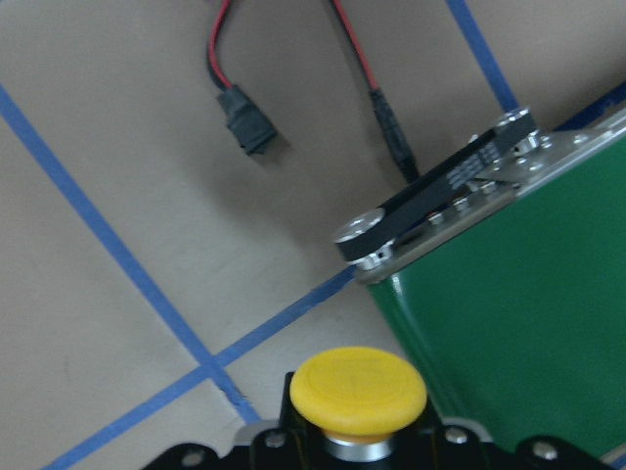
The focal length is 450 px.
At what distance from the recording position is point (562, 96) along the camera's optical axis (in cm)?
28.0

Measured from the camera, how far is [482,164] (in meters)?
0.230

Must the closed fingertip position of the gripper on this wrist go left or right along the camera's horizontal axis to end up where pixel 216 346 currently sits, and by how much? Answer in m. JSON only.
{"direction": "left", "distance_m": 0.075}

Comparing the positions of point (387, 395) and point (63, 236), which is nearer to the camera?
point (387, 395)

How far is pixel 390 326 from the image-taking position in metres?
0.226

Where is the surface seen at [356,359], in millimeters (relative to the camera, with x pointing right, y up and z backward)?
(13, -40, -147)

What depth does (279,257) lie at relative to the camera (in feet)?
0.921

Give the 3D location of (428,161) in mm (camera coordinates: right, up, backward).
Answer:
(69, 46, -278)

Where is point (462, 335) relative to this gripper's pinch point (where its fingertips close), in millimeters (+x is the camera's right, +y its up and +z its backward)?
(59, 9, -61)

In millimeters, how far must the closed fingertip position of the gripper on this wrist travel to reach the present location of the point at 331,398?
33

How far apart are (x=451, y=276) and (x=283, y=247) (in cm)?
10.7

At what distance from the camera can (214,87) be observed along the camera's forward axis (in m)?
0.259

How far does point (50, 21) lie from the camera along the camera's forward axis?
245 mm

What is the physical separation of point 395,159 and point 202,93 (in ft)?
0.387

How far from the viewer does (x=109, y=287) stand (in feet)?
0.898

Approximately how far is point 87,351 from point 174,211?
0.103 meters

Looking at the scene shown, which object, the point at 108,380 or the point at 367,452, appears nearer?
the point at 367,452

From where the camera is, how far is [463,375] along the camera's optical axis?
0.225 meters

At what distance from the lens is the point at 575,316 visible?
0.738 feet

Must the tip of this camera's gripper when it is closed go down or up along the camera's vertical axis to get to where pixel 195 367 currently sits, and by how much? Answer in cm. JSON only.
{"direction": "down", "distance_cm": 2.6}

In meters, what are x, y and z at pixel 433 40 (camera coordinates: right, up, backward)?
(0.069, 0.115, -0.267)

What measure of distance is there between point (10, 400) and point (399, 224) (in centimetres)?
26.2

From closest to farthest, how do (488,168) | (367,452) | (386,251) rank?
1. (367,452)
2. (386,251)
3. (488,168)

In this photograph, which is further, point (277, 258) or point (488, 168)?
point (277, 258)

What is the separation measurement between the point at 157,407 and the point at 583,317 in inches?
9.96

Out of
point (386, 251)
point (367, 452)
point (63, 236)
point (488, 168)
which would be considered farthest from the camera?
point (63, 236)

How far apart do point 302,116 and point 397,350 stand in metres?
0.162
